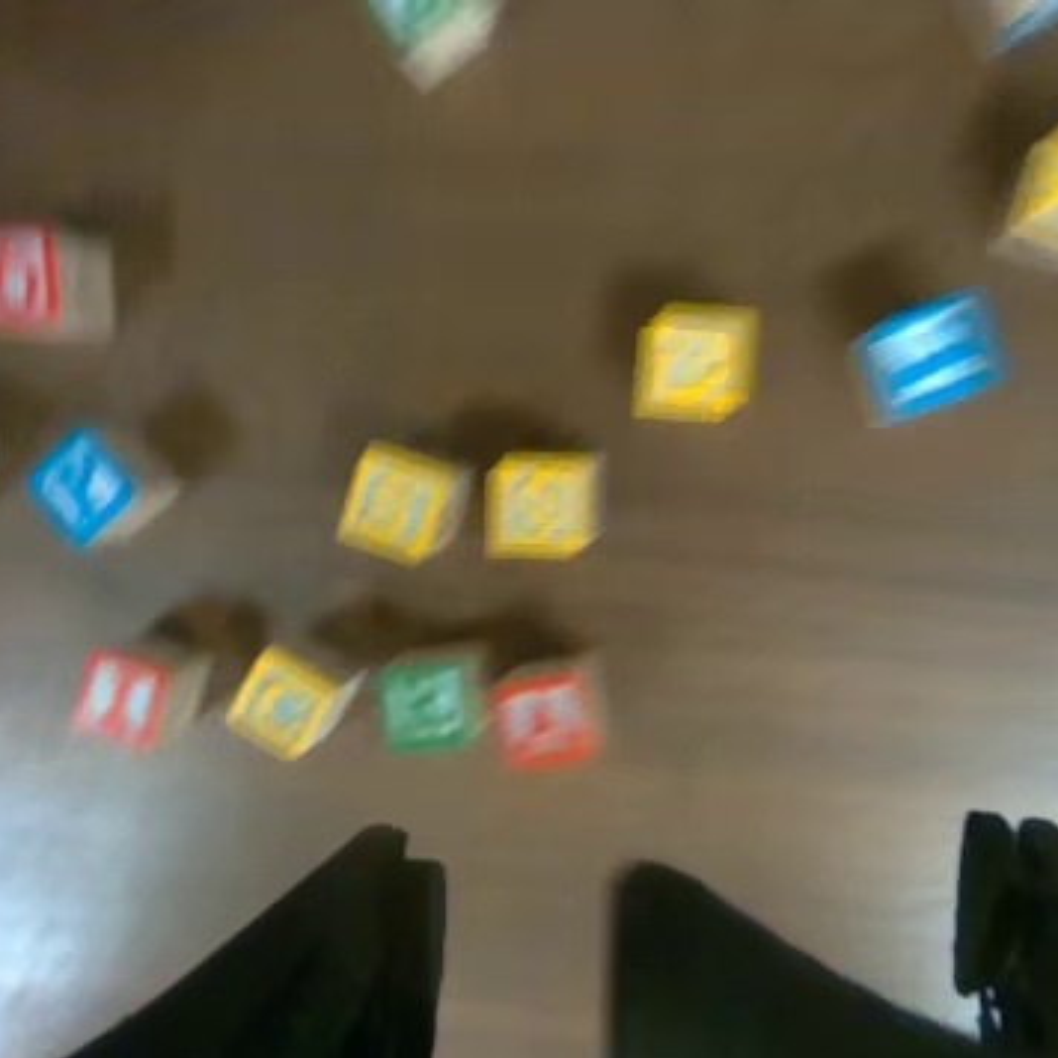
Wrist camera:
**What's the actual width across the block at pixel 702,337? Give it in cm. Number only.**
3.7

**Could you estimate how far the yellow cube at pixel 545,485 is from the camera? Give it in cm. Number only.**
32.3

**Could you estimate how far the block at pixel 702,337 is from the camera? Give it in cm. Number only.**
31.3

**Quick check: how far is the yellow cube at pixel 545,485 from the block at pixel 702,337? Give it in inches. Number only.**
2.8

